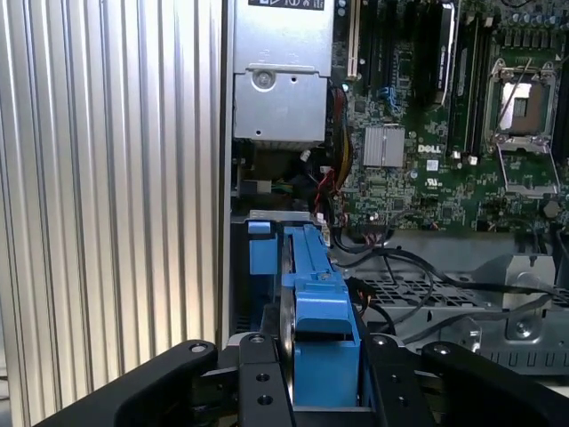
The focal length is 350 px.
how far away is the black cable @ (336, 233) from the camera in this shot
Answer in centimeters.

41 centimeters

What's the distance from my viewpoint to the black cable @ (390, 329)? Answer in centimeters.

31 centimeters

